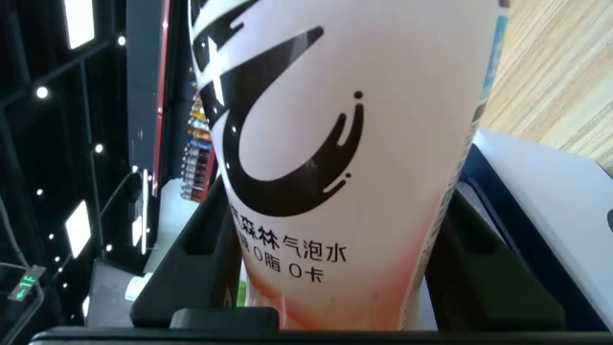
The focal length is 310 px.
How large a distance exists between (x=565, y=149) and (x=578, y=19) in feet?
0.237

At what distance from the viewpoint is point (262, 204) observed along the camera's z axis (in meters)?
0.068

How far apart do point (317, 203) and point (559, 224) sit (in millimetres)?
77

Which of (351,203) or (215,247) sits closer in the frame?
(351,203)

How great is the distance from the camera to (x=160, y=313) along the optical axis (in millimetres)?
66

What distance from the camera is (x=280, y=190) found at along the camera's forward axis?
0.212 ft

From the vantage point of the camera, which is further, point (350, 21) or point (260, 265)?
point (260, 265)

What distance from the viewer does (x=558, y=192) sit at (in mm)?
104

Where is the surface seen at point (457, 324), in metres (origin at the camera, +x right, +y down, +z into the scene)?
(0.038, 0.038, 0.077)

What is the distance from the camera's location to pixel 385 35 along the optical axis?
0.049m

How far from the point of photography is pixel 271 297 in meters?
0.084

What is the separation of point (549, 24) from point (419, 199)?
0.193 m

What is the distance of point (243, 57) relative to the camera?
2.15 inches

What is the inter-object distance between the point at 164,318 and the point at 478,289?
0.225 ft

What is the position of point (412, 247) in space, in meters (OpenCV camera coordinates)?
(0.025, 0.018, 0.073)

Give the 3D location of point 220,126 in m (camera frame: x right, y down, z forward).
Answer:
(-0.017, -0.010, 0.065)

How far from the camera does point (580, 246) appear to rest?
0.282 ft

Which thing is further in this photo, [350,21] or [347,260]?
[347,260]

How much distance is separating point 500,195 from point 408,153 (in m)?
0.067

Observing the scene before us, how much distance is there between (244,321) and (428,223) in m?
0.045

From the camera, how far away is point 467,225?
89 millimetres
